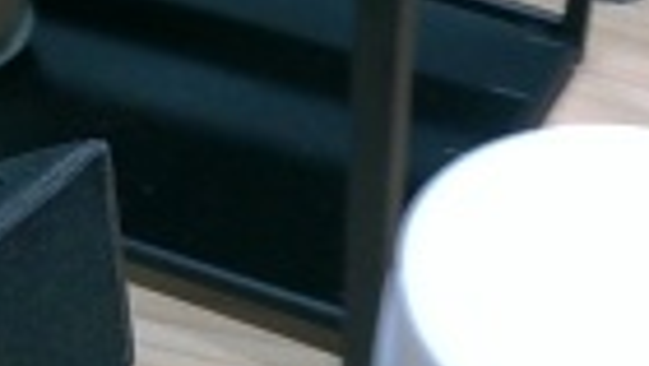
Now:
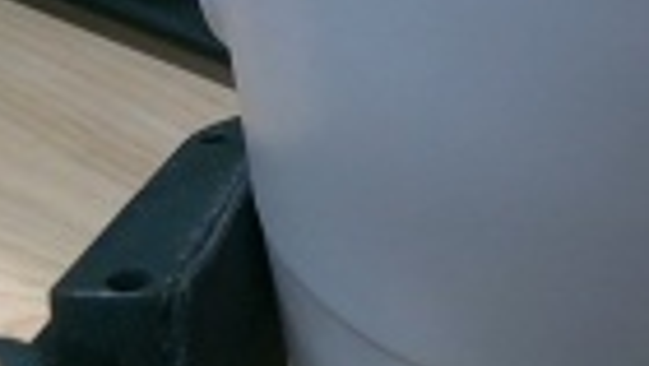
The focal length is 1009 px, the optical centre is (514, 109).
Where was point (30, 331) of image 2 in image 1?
out of view
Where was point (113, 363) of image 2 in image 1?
on the gripper
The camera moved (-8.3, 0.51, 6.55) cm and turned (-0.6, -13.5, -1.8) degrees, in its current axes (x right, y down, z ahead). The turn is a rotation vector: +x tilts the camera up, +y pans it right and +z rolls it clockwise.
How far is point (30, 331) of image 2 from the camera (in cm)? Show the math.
Same point in image 1: out of view, so can't triangulate
Estimated depth ≈ 21.0 cm
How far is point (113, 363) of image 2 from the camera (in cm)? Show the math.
Same point in image 1: it moves with the camera, so can't triangulate
Estimated depth ≈ 6.6 cm
